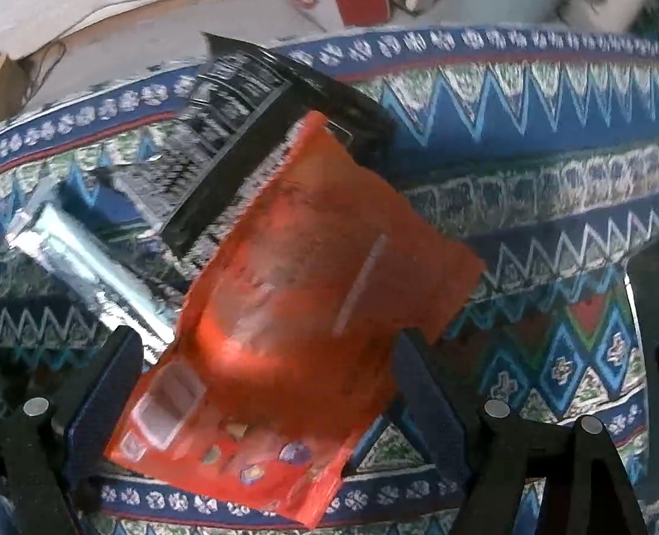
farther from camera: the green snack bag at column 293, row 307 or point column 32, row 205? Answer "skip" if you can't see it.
skip

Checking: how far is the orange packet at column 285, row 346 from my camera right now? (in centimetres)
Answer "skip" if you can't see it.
Roughly 11.1 cm from the viewpoint.

